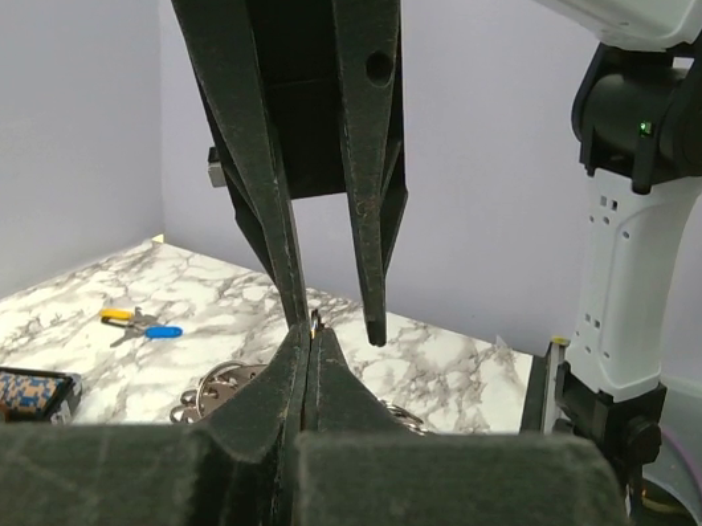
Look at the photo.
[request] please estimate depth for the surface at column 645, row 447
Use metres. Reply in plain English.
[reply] From where the picture was taken, the surface at column 645, row 447 is about 0.45 metres away.
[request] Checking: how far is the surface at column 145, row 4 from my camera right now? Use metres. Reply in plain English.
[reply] In this image, the depth of the surface at column 145, row 4 is roughly 0.84 metres.
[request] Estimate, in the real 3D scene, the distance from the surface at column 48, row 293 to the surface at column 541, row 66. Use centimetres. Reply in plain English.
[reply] The segment joining the surface at column 48, row 293 and the surface at column 541, row 66 has a length of 76 centimetres.
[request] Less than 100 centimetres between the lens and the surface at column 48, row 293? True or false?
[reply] true
